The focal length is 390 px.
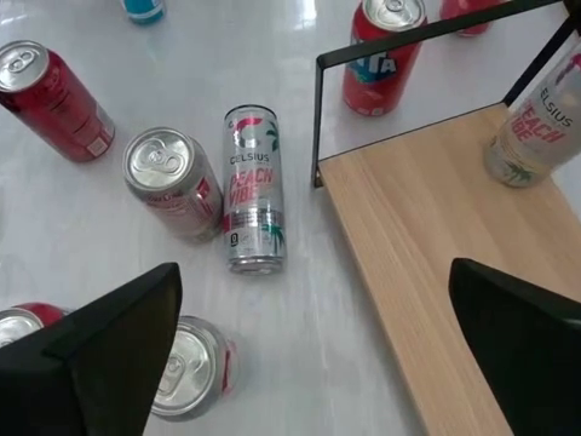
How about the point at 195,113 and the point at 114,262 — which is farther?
the point at 195,113

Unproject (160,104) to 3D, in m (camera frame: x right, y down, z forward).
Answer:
(-0.154, -0.133, 0.458)

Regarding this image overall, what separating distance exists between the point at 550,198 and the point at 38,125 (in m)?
0.47

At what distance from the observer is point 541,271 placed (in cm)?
34.1

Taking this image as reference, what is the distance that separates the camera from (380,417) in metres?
0.34

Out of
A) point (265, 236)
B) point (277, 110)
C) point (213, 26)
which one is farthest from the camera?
point (213, 26)

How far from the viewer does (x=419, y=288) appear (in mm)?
339

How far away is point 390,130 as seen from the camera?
1.445 ft

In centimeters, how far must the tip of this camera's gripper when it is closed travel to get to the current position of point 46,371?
7.1

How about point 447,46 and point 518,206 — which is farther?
point 447,46

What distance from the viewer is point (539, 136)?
29.9cm

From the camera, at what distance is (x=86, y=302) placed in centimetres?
38.6

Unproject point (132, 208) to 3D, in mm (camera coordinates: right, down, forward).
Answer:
(-170, -10, 418)

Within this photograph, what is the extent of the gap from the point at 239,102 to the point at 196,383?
0.32 m

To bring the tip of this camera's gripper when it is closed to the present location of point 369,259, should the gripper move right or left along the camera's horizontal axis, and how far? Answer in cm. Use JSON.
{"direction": "right", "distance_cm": 6.2}

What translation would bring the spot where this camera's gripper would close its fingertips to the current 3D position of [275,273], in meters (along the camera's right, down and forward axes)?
(-0.022, 0.036, 0.281)

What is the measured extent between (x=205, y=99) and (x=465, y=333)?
421 mm

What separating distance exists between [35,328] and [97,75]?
1.098 feet

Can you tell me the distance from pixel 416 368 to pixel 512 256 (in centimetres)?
13.0

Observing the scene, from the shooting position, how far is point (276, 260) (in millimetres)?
348

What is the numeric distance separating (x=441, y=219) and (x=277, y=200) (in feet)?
0.49

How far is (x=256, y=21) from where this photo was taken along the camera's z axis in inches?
19.49

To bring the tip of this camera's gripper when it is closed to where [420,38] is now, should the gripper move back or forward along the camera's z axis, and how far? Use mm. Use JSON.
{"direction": "forward", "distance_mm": 146}

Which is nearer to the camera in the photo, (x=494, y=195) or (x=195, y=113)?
(x=494, y=195)

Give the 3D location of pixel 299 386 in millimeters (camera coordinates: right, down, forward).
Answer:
(8, 152, 355)

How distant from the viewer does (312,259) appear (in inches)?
15.51

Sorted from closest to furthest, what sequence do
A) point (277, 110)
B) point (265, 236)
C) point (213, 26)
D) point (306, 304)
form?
point (265, 236) < point (306, 304) < point (277, 110) < point (213, 26)
